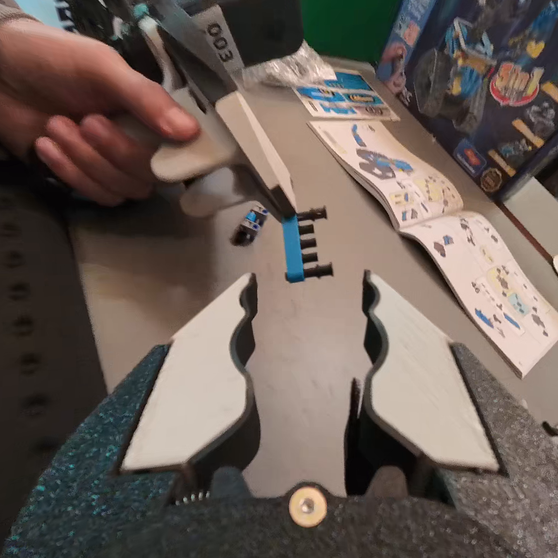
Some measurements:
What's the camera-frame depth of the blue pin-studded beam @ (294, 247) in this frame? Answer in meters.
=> 0.155 meters.
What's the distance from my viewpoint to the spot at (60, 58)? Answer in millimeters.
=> 188 millimeters.
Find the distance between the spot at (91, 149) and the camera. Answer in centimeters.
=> 20.1 centimeters.
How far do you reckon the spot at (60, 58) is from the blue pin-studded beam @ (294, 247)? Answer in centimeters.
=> 15.7 centimeters.
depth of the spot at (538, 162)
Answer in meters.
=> 0.376 meters.
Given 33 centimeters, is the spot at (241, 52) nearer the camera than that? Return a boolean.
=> True
